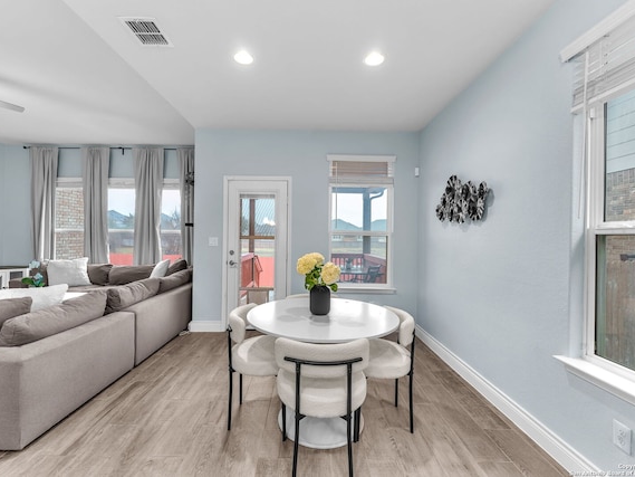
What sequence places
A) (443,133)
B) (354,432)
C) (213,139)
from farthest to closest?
(213,139) → (443,133) → (354,432)

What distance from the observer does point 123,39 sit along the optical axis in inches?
83.4

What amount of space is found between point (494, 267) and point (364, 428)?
1510 millimetres

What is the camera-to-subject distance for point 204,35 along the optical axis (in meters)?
2.10

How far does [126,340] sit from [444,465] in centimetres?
263

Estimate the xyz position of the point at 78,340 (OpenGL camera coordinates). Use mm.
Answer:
(-1688, -716, -2128)

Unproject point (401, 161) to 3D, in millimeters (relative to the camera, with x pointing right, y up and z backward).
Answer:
(1090, 1010, -4092)

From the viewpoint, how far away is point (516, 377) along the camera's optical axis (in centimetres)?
213

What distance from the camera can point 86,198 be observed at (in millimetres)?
5136

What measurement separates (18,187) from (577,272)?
7.58 metres

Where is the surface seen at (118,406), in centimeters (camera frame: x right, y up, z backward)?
(-147, -123, -223)

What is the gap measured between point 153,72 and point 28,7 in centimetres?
80

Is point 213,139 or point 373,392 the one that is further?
point 213,139

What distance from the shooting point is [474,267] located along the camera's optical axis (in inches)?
106

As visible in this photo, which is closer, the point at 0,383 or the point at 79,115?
the point at 0,383

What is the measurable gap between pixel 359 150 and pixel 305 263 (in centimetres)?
244

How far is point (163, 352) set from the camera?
3.31 m

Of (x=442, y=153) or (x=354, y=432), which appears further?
(x=442, y=153)

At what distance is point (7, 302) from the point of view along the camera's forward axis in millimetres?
1957

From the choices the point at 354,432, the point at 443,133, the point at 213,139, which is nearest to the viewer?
the point at 354,432

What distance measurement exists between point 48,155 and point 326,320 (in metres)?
5.98

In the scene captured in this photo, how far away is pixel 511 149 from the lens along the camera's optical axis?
7.24 ft

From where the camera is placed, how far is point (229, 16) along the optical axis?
1.93 metres
